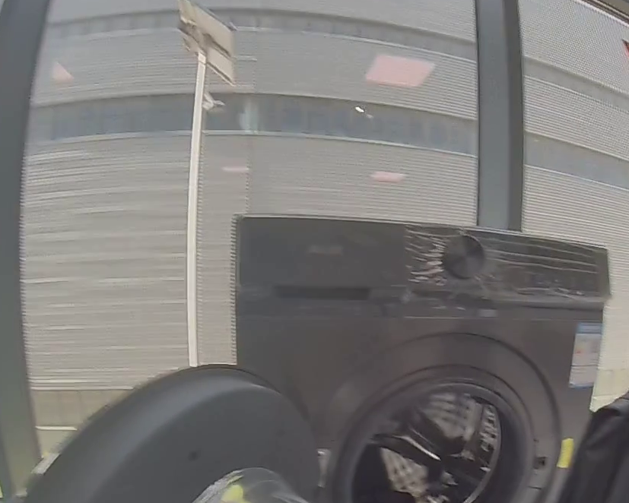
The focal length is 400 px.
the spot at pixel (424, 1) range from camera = 132 centimeters
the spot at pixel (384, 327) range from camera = 50 centimeters
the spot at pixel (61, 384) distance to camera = 110 centimeters
